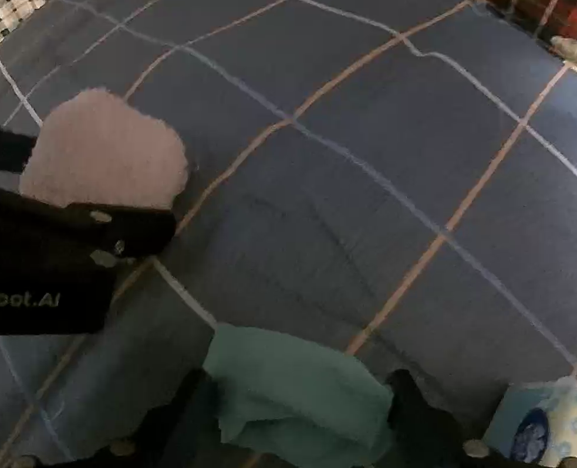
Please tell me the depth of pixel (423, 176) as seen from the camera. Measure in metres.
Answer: 0.152 m
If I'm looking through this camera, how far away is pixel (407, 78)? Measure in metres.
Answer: 0.174 m
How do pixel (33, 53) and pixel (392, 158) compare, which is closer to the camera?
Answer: Pixel (392, 158)
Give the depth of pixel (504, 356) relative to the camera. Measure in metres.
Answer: 0.122 m
